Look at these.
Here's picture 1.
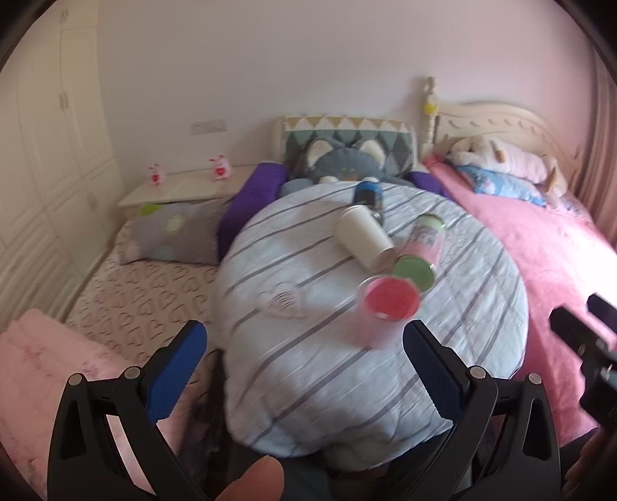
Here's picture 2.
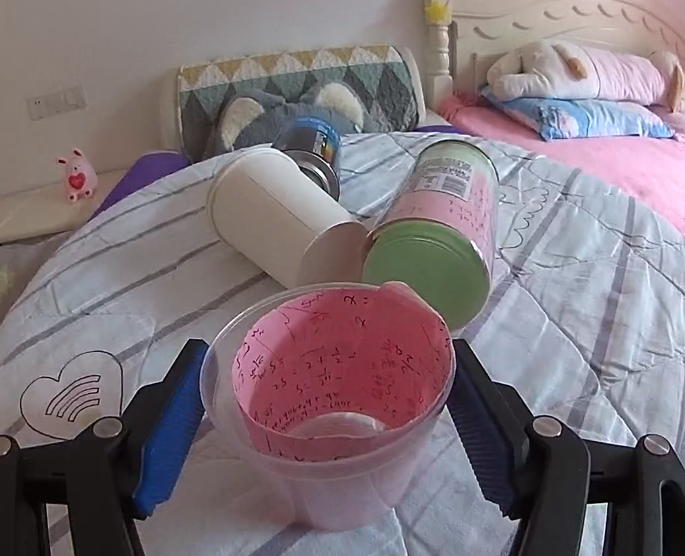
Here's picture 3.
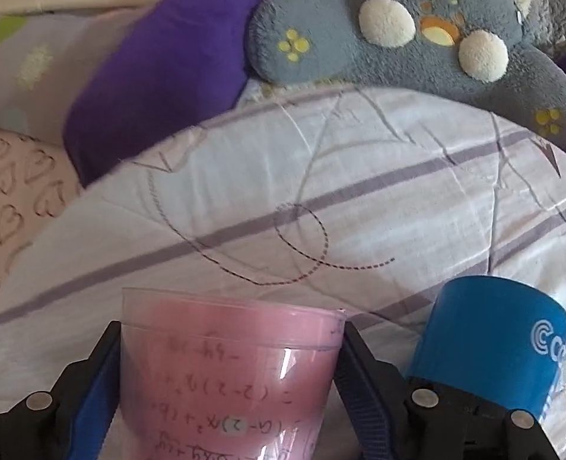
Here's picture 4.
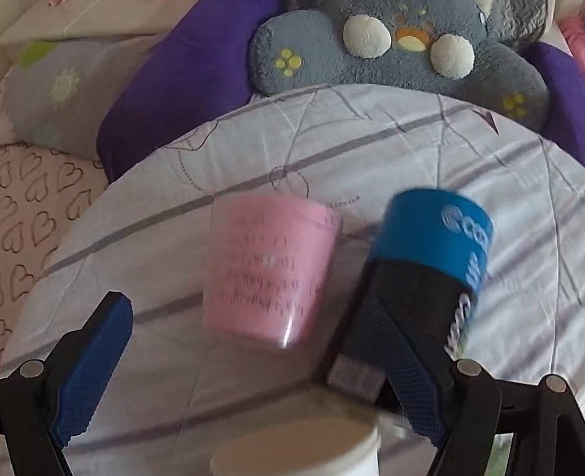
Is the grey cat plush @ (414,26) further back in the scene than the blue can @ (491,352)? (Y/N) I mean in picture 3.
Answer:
Y
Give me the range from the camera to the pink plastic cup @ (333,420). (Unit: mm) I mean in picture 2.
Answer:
142
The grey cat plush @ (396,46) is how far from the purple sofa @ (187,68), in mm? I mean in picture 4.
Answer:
407
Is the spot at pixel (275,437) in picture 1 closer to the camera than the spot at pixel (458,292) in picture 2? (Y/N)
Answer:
N
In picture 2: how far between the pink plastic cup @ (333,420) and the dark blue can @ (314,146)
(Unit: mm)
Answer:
217
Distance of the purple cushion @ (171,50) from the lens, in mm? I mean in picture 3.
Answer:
440
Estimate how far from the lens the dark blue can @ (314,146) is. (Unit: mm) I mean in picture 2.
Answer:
297
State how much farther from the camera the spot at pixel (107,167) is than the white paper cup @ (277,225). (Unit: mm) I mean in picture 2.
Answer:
1015
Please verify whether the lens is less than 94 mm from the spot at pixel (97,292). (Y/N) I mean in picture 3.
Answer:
N
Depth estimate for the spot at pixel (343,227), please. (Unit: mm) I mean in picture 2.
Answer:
210
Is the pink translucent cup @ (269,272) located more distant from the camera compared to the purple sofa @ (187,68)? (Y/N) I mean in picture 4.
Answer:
N
